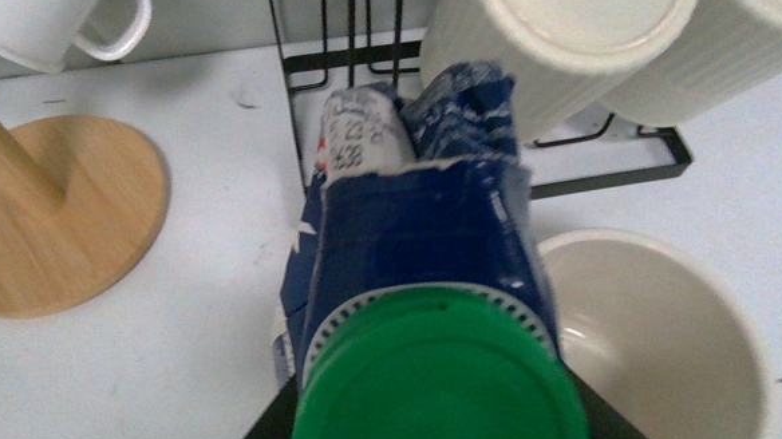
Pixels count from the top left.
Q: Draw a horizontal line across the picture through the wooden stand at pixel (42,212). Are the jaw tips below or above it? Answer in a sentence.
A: In the picture, the jaw tips are below the wooden stand at pixel (42,212).
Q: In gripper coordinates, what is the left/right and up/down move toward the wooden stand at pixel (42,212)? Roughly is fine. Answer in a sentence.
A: You'd move 18 centimetres to the left and 6 centimetres down.
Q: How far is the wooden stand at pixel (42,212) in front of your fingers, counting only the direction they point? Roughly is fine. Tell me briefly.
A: 17 centimetres forward.
